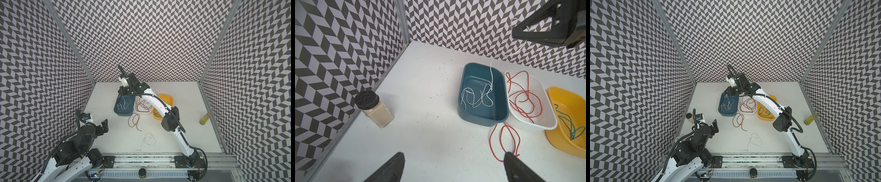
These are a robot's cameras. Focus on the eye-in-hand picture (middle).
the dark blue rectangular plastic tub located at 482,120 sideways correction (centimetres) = 11.0 to the right
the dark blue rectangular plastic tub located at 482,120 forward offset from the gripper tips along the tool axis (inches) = 7.5
